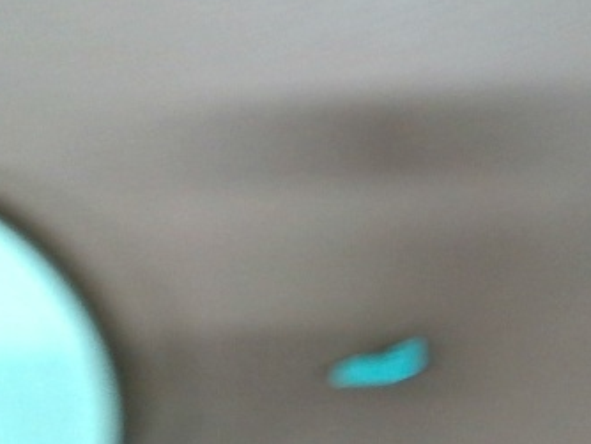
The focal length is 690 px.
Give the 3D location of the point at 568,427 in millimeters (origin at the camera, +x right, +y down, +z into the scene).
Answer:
(120, 90, 289)

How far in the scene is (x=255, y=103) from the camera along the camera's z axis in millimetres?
266

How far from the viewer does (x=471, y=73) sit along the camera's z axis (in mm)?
254

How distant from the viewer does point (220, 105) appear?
0.27 meters

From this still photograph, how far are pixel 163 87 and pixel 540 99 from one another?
14.2cm

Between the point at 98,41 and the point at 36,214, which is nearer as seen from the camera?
the point at 98,41

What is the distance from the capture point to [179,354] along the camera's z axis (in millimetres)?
301

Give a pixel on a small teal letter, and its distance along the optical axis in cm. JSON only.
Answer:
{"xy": [377, 363], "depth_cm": 28.5}

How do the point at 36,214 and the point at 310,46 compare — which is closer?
the point at 310,46

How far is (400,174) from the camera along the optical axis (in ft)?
0.88

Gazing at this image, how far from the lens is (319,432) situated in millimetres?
304

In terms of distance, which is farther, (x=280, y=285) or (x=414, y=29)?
(x=280, y=285)

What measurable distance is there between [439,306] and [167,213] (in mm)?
118

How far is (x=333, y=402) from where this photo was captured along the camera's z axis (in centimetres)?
29.9

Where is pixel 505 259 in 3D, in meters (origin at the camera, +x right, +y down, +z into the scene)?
(0.084, 0.015, 0.272)

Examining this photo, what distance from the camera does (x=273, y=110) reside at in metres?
0.27

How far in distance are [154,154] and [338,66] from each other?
0.08 m

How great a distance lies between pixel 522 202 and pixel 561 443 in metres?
0.11
